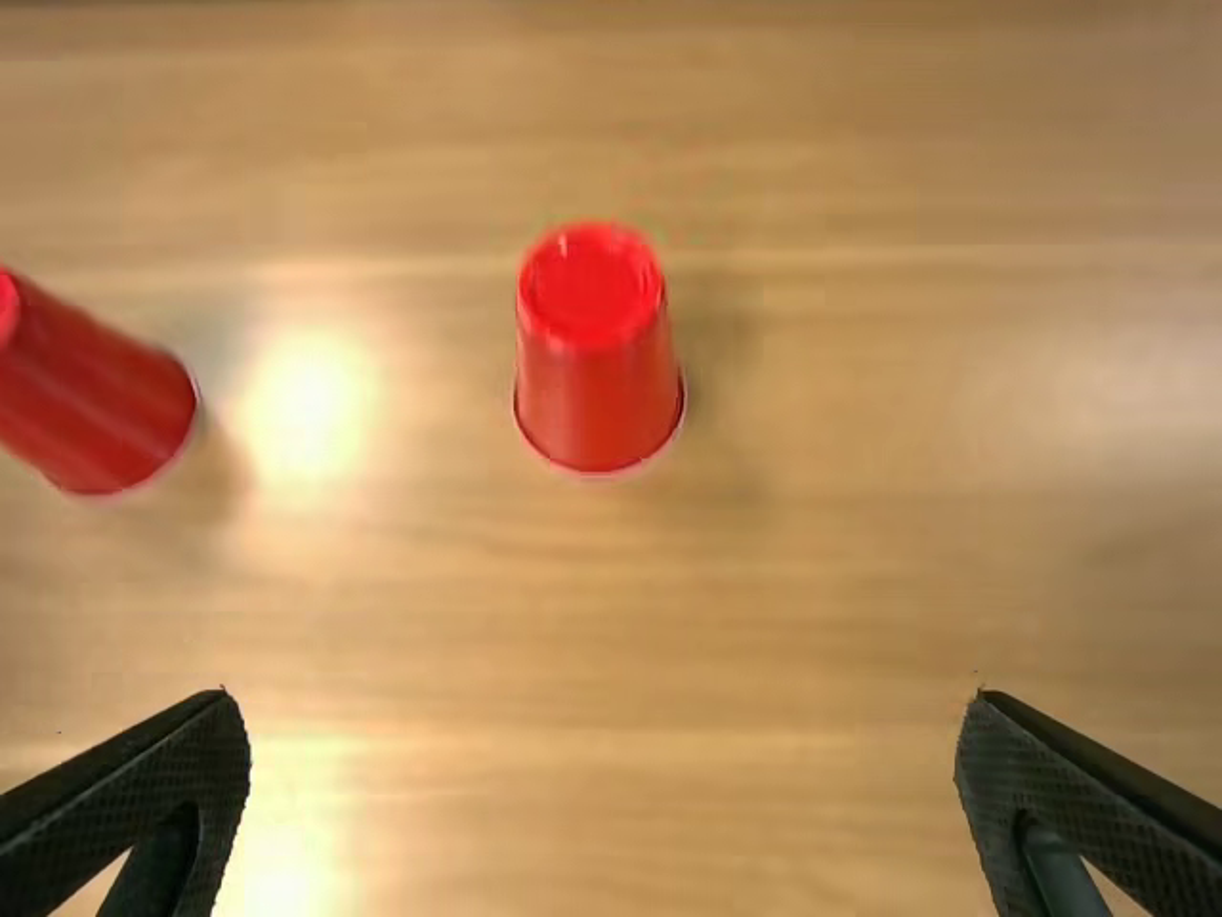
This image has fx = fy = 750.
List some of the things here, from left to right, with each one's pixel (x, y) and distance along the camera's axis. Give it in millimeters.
- red plastic cup: [98, 409], 363 mm
- red plastic cup: [600, 388], 325 mm

